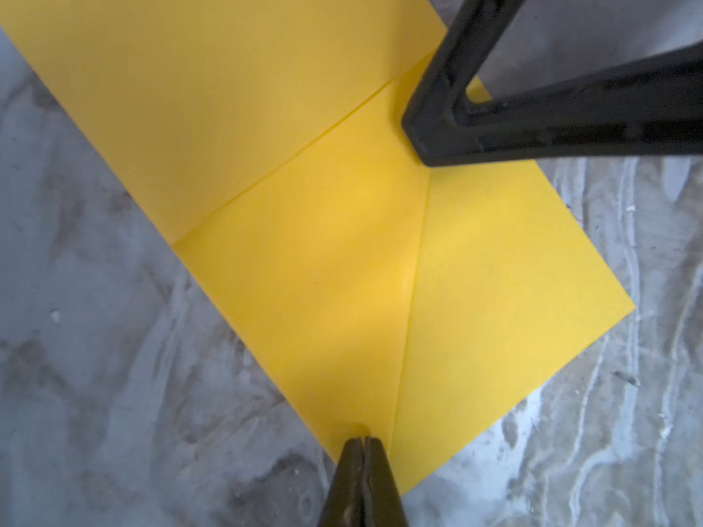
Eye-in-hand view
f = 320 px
From the viewpoint of this shot, is the spot at pixel (476, 211) under 20 centimetres away? Yes or no? yes
Compute the depth of the spot at pixel (405, 81) in camera coordinates. 9.4 centimetres
What distance separates the spot at pixel (486, 343) from the spot at pixel (476, 211)? 3.7 centimetres
Checking: how far is the spot at pixel (486, 343) from my camera right now? 9.3 centimetres
the camera and the spot at pixel (559, 526) less than 7 centimetres apart? Yes or no? no
